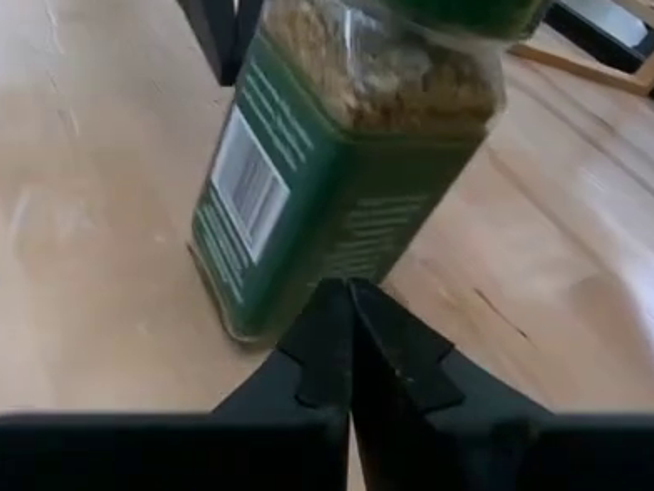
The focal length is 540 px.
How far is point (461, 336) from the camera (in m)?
0.17
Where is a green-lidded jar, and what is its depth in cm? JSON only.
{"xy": [371, 94], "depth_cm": 9.3}
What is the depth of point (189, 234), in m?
0.16
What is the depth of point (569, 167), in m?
0.31
